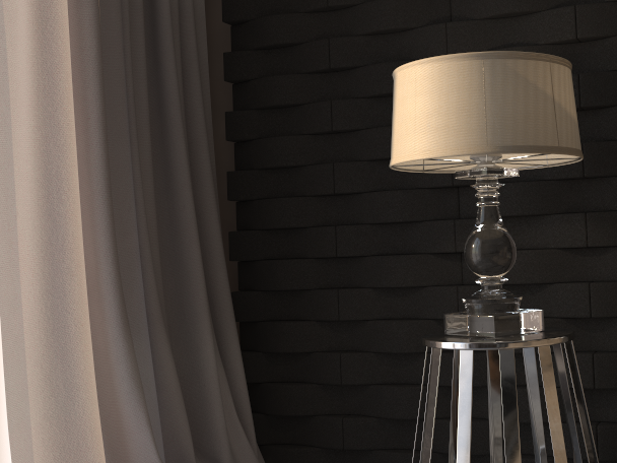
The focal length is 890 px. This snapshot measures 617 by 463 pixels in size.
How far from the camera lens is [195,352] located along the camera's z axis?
9.02 ft

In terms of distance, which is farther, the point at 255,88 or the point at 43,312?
the point at 255,88

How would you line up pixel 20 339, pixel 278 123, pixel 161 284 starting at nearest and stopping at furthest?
pixel 20 339 → pixel 161 284 → pixel 278 123

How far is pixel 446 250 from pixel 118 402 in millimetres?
994

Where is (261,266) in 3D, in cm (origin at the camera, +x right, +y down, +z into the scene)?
(-15, 11, 299)

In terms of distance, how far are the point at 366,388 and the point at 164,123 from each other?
102cm

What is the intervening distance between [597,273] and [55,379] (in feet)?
4.77

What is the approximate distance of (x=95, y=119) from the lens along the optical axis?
2421 mm

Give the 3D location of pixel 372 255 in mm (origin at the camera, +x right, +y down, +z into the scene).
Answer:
(201, 74, 2799)

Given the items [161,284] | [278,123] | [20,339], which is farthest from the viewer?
[278,123]

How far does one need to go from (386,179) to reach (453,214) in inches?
9.8

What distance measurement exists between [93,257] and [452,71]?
1.07 meters

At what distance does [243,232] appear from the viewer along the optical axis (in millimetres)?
3016

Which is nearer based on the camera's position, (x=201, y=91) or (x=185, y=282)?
(x=185, y=282)

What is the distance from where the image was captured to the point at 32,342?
2312mm

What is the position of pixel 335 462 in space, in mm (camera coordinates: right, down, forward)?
(88, 729, 2877)

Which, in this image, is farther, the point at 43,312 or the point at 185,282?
the point at 185,282

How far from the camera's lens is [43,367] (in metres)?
2.33

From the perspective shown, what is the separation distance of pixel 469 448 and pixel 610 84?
44.7 inches

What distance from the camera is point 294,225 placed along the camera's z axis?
2914 mm

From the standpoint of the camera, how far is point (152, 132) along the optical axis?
9.33 feet

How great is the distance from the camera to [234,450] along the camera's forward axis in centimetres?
280

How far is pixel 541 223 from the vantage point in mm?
2533
